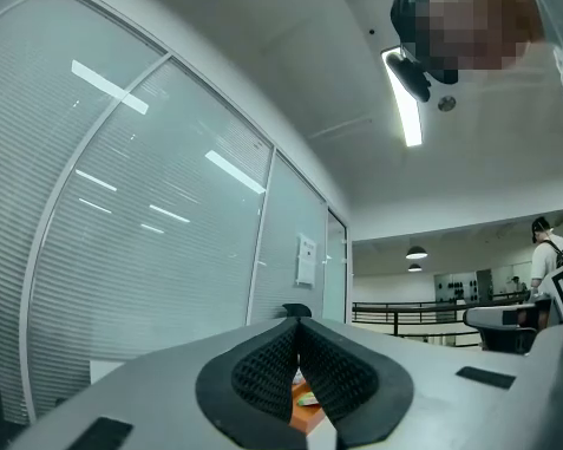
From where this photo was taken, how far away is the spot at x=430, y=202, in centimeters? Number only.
254.2
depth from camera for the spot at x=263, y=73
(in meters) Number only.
1.644
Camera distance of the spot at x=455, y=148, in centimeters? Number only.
238.1
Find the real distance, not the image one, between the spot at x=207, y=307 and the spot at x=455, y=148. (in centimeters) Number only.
444.0
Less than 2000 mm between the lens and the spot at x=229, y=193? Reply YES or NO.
YES
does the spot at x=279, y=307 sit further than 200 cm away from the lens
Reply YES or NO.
NO
